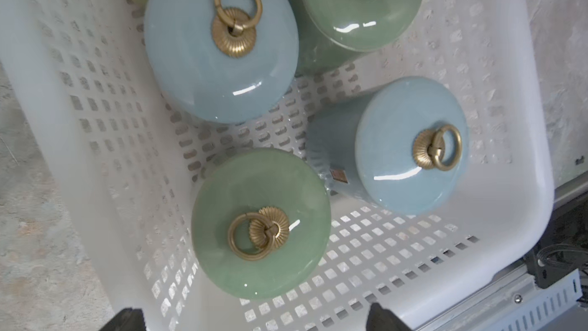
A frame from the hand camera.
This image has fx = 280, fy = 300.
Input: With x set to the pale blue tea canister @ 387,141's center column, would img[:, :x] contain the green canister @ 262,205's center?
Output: Yes.
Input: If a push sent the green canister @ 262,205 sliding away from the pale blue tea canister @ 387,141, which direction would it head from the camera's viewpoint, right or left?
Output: Left.
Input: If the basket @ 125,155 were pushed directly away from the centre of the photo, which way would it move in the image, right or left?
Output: Left.
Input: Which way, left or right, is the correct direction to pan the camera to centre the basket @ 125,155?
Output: Left.
